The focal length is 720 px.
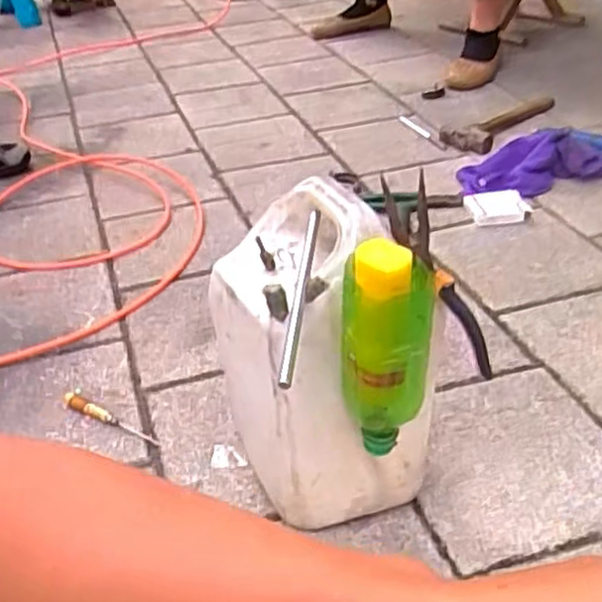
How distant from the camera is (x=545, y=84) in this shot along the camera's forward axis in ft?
5.363

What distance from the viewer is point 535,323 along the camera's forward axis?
988 millimetres

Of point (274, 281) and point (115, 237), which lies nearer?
point (274, 281)

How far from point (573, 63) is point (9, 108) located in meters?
1.337

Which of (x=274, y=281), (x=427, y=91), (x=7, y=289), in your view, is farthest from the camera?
(x=427, y=91)

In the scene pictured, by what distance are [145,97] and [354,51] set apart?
57.3 centimetres

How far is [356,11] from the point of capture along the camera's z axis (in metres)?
2.055

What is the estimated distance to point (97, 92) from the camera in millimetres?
1795

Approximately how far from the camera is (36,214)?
132.4 centimetres

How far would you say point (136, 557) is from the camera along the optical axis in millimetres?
291

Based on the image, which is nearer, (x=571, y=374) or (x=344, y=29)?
(x=571, y=374)

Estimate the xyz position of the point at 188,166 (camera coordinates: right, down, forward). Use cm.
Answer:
(-23.3, -27.9, 150.1)

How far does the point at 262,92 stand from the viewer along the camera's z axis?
182.5cm

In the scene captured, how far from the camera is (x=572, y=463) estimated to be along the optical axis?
782 millimetres

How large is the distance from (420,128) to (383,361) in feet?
3.548

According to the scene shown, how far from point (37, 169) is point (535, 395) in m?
1.031

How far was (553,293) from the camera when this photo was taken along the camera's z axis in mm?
1045

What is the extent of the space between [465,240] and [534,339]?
10.37 inches

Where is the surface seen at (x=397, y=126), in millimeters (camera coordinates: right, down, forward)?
(203, -370, 1562)

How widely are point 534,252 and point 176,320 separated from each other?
555 mm

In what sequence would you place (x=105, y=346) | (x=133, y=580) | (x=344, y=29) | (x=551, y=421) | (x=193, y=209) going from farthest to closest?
1. (x=344, y=29)
2. (x=193, y=209)
3. (x=105, y=346)
4. (x=551, y=421)
5. (x=133, y=580)

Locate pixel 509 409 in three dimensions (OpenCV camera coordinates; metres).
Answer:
(0.244, 0.127, 0.854)

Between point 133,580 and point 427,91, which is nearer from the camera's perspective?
point 133,580
